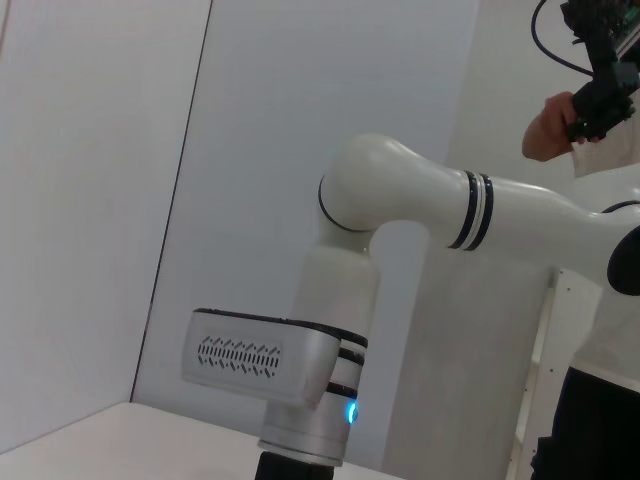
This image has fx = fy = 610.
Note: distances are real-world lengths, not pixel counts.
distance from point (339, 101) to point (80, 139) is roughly 0.381 m
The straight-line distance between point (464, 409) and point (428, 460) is 0.155 m.
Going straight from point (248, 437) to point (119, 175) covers 0.400 m.
